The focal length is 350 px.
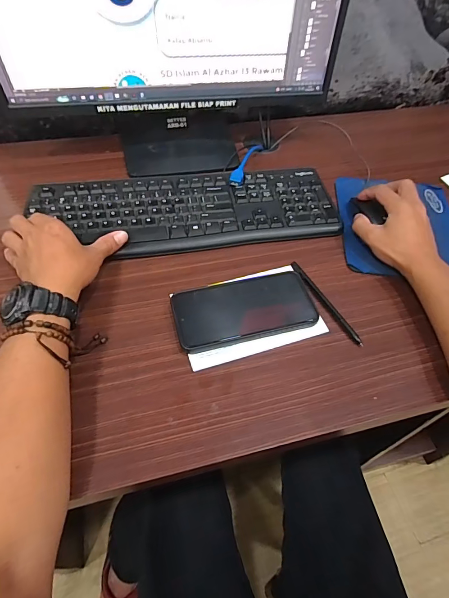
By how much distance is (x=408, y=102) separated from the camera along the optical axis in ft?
2.586

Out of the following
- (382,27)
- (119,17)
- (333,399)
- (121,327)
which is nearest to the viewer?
(333,399)

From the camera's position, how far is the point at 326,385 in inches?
14.31

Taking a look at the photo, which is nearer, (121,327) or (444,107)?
(121,327)

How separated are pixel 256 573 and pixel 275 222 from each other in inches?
34.74

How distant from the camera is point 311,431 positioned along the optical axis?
33.5 centimetres

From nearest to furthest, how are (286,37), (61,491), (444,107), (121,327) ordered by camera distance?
(61,491)
(121,327)
(286,37)
(444,107)

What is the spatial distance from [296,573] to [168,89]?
0.763 m

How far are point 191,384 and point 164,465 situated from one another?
8.0 centimetres

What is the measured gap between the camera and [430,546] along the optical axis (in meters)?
0.927

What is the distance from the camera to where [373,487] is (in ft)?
3.271

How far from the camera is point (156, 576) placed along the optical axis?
18.31 inches

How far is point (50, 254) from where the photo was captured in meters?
0.367

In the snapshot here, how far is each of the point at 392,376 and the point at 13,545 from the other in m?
0.363

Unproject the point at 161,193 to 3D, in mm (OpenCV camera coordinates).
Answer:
(-92, -155, 519)

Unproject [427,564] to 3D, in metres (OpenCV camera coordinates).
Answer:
(0.543, 0.713, 0.908)

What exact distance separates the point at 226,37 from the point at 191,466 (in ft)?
1.831

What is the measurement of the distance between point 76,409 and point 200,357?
0.131 metres

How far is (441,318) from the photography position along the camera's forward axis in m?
0.375

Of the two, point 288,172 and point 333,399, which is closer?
point 333,399

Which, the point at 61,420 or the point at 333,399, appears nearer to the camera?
the point at 61,420

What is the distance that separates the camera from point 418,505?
3.203 ft

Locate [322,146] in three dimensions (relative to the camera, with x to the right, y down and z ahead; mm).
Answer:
(175, -273, 625)
